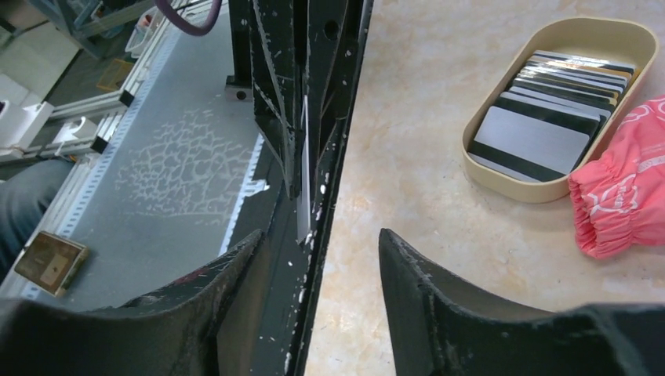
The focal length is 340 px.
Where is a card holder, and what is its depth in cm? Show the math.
Location: (585, 58)
Endpoints: (497, 191), (619, 19)
Span in pixels = √((619 - 497)² + (191 - 19)²) = 211 px
Physical span ≈ 19.5 cm
Depth = focal length × physical span / span in pixels = 340 × 19.5 / 211 = 31.4 cm
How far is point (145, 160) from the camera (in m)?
0.587
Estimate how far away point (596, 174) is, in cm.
22.7
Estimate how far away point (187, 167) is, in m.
0.530
